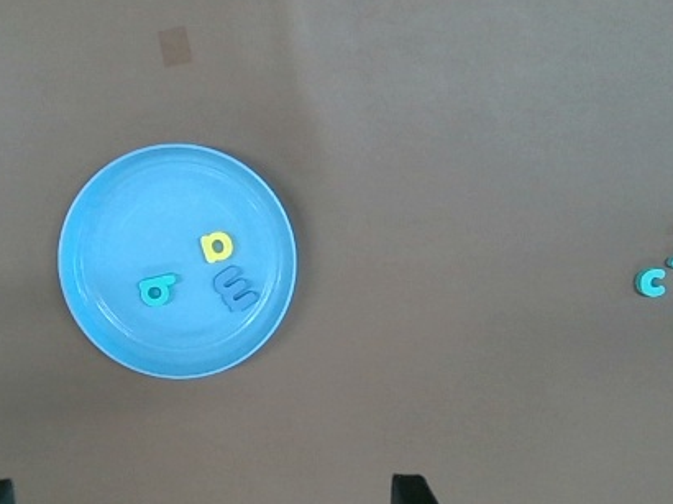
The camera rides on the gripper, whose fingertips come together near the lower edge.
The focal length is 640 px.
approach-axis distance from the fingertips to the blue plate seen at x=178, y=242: 38.6 centimetres
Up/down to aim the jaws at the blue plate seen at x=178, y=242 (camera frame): up
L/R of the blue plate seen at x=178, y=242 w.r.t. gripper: left
